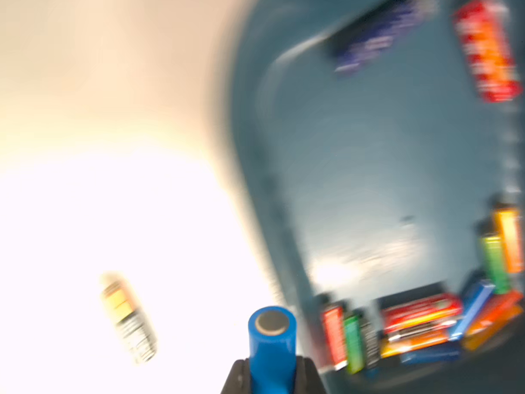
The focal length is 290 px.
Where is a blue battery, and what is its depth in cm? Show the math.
Pixel: (272, 347)
Edges: (253, 384), (293, 384)
Apparent size = 293 - 253 = 40 px
Actual size ≈ 1.1 cm
Distance = focal length · actual size / apparent size = 290 · 1.1 / 40 = 8.0 cm
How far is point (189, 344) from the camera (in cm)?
19.0
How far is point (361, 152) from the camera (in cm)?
16.1
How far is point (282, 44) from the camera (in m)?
0.142
